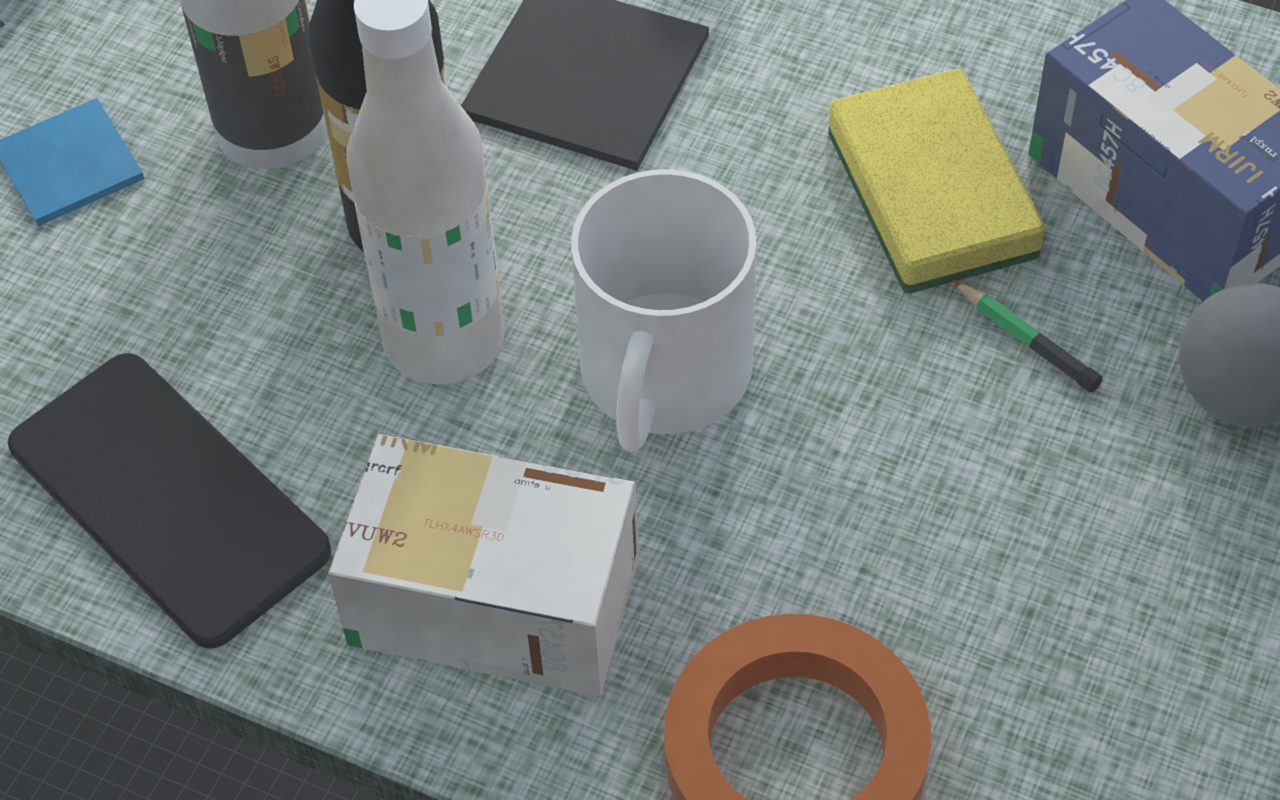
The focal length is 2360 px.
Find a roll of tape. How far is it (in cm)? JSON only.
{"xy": [801, 657], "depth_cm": 102.7}
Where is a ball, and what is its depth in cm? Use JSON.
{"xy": [1235, 355], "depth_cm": 106.4}
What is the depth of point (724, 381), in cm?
109.8
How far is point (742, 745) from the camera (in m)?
1.02
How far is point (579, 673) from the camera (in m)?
1.02
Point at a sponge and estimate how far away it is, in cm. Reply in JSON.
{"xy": [935, 180], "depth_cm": 116.7}
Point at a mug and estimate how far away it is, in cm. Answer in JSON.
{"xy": [664, 266], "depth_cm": 114.0}
